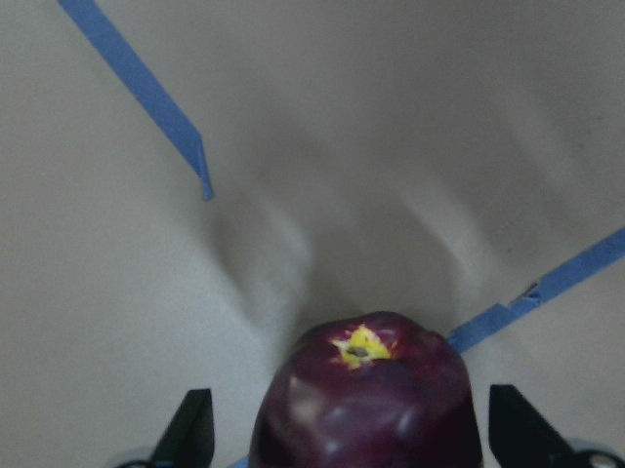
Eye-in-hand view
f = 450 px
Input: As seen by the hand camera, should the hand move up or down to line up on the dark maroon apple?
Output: Going by the hand-eye camera, the hand must shift toward the dark maroon apple up.
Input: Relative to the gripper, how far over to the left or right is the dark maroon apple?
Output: The sideways correction needed to align the end effector with the dark maroon apple is 0.4 cm to the right.
